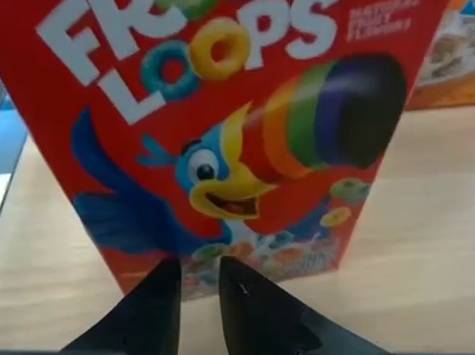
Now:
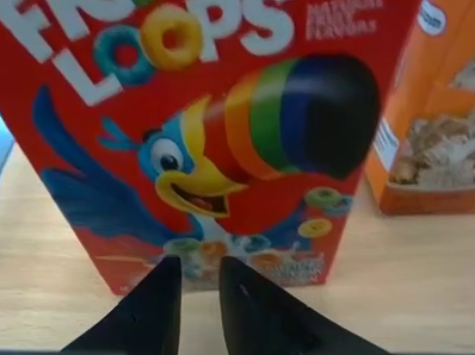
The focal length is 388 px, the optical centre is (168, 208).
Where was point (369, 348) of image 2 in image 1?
on the gripper
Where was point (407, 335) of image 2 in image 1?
[382, 187]
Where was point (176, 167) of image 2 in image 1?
moved
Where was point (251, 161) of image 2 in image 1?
moved
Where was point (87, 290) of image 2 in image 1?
hidden
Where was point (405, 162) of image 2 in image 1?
hidden
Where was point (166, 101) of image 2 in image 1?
moved
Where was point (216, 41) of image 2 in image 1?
moved
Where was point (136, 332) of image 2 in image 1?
on the gripper
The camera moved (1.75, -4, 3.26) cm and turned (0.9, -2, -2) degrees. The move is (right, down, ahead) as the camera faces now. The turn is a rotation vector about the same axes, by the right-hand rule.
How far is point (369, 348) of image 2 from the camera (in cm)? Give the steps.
Same point in image 1: it moves with the camera, so can't triangulate
Estimated depth ≈ 5.8 cm
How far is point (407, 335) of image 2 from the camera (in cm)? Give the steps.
Same point in image 1: (382, 187)
Lens distortion: small
With the camera's turn undone = (382, 187) rotated by (-0.9, 2, 2) degrees = (400, 201)
Disparity in y = 201 - 335 = -134 px
Pixels from centre = 201 - 208 = -7 px
Depth = (focal length * move down - pixels from centre * move ahead) / disparity = (388 * (-4) - (-7) * 3.26) / (-134) = (-1552 - (-22.82)) / (-134) = -1529.18 / (-134) = 11.4 cm
